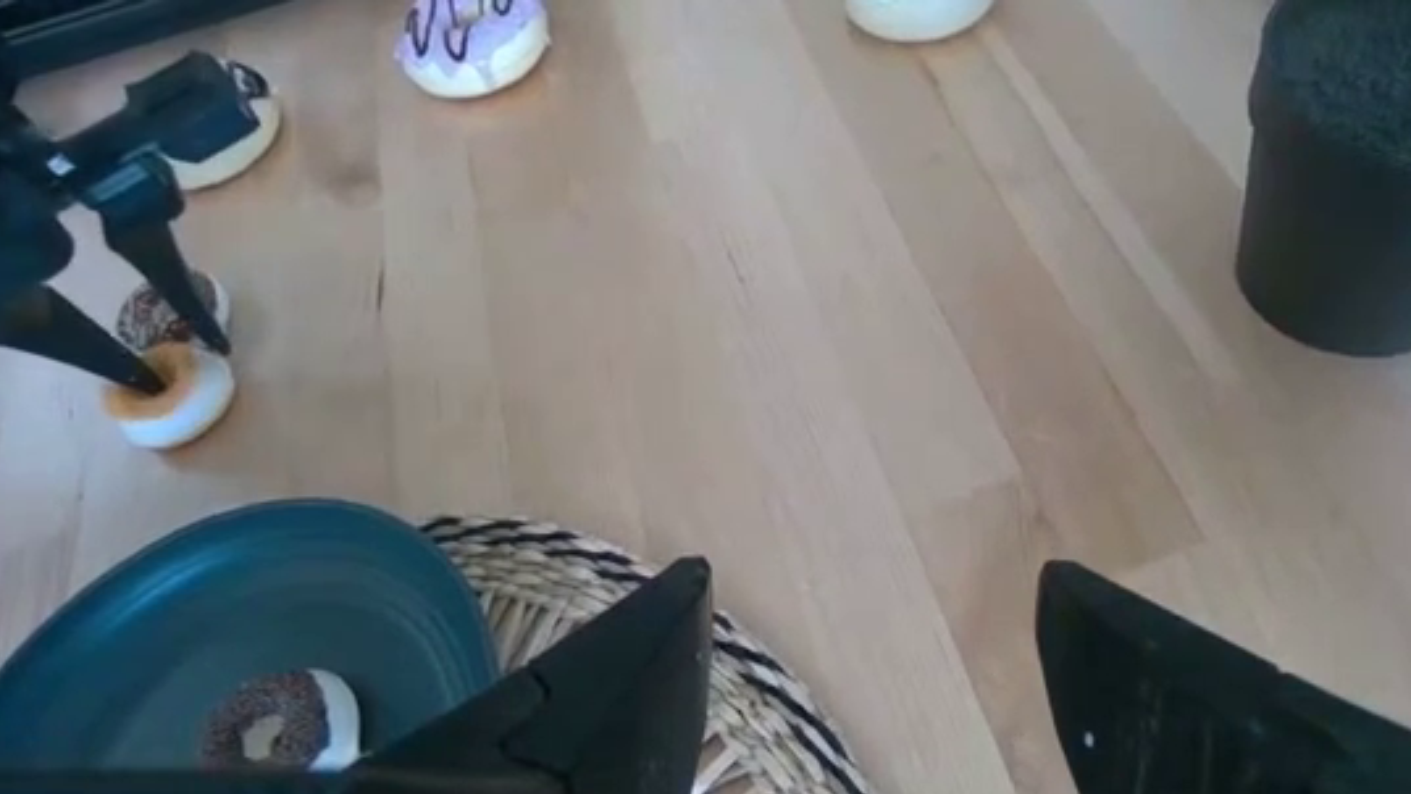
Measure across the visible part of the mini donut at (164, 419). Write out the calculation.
Real size: about 5.0 cm
Edge pixels: (128, 439), (214, 353)
Size in pixels = sqrt((214 - 128)^2 + (439 - 353)^2) = 122 px
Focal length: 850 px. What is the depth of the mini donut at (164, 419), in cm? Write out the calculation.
Distance = focal length * real size / size in pixels = 850 * 5.0 / 122 = 34.8 cm
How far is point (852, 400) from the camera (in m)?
0.341
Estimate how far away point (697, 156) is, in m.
0.425
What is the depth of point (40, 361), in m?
0.420
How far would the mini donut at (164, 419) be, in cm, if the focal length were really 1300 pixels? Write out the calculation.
Distance = focal length * real size / size in pixels = 1300 * 5.0 / 122 = 53.3 cm
